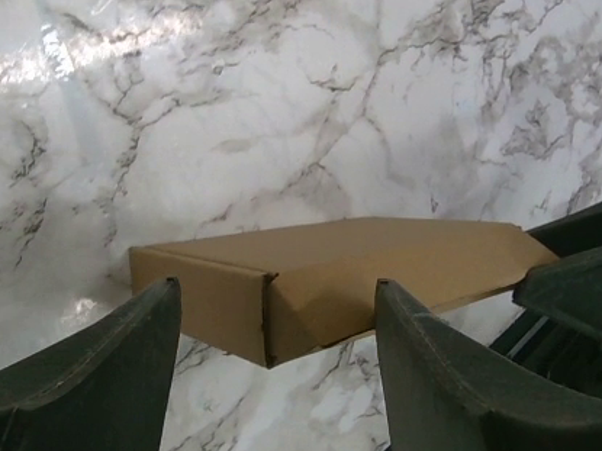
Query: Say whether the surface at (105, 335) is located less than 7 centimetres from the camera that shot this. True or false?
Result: false
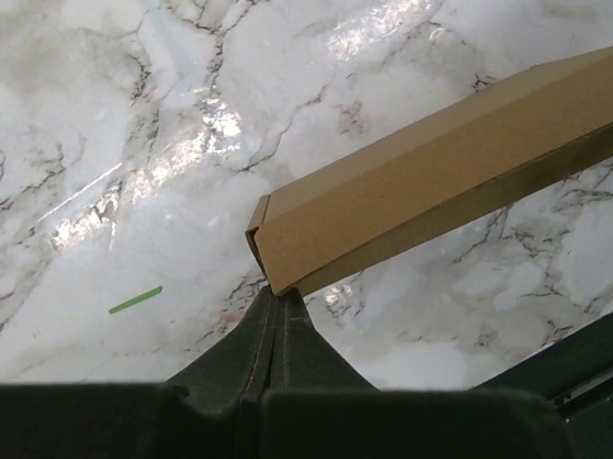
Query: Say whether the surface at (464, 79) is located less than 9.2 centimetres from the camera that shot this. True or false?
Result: false
